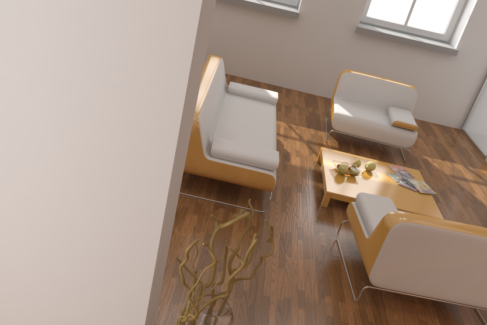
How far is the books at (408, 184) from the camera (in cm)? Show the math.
Edges: (399, 182), (417, 190)
True span ≈ 18.5 cm
Apparent span = √((417 − 399)² + (190 − 182)²) = 20 px
Focal length ≈ 520 px
Depth = focal length × true span / apparent span = 520 × 18.5 / 20 = 481.0 cm
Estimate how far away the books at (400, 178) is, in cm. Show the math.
Edges: (387, 173), (410, 179)
True span ≈ 22.0 cm
Apparent span = √((410 − 387)² + (179 − 173)²) = 24 px
Depth = focal length × true span / apparent span = 520 × 22.0 / 24 = 476.7 cm
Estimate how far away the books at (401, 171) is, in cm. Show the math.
Edges: (388, 164), (414, 177)
True span ≈ 28.5 cm
Apparent span = √((414 − 388)² + (177 − 164)²) = 29 px
Depth = focal length × true span / apparent span = 520 × 28.5 / 29 = 511.0 cm
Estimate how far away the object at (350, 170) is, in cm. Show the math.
Edges: (333, 164), (360, 163)
True span ≈ 24.7 cm
Apparent span = √((360 − 333)² + (164 − 163)²) = 27 px
Depth = focal length × true span / apparent span = 520 × 24.7 / 27 = 475.7 cm
